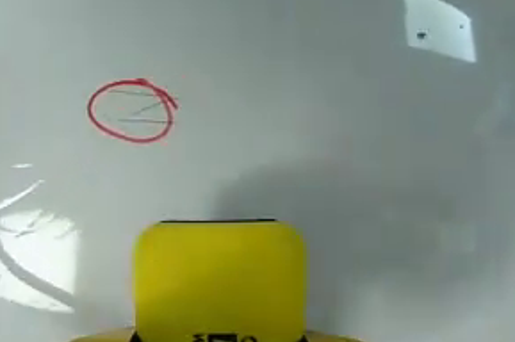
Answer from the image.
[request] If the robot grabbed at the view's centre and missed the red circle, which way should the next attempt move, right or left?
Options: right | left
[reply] left
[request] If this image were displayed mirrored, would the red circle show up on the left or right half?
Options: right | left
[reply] right
